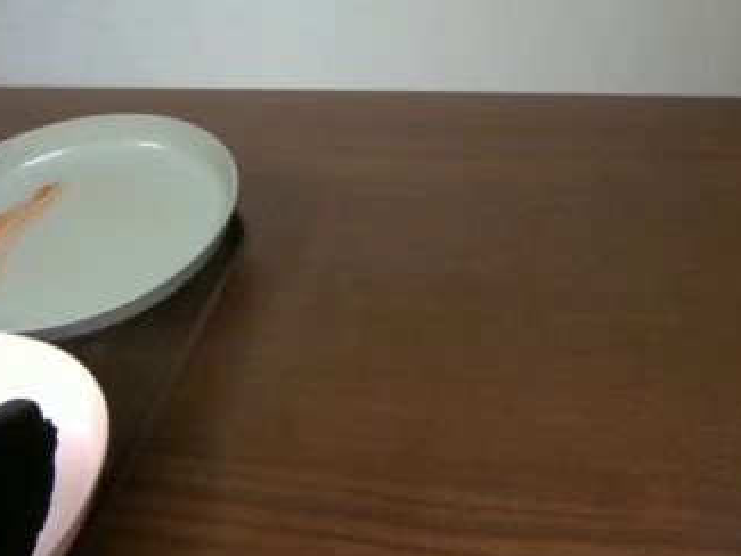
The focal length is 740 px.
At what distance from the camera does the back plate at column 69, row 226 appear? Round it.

Maybe 0.44 m.

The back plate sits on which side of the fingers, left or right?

Should be left.

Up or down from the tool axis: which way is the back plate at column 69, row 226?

Move the gripper down.

